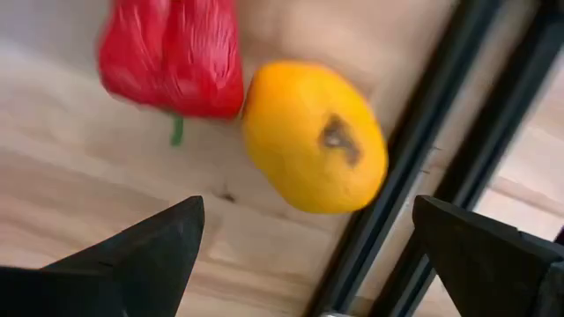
the red pepper left/right of gripper: Left.
TCP approach distance the red pepper: 23 mm.
remaining stroke from the gripper tips to the yellow-orange citrus: 31 mm.
